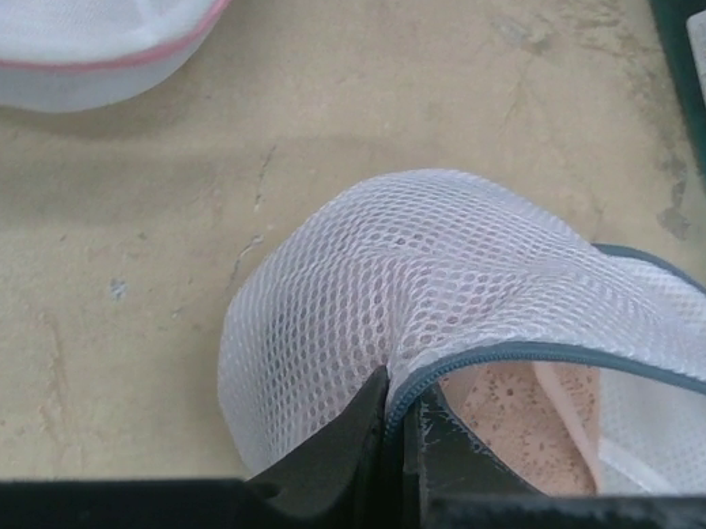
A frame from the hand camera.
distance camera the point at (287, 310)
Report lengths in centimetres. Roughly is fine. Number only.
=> 17
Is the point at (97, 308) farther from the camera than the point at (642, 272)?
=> yes
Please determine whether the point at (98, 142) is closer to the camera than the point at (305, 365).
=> no
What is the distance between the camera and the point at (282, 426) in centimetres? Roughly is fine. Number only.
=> 16
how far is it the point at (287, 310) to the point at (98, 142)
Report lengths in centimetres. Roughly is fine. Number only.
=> 11
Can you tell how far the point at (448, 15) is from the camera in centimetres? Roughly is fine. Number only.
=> 30
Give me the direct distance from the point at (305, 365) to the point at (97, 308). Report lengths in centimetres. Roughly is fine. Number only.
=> 10
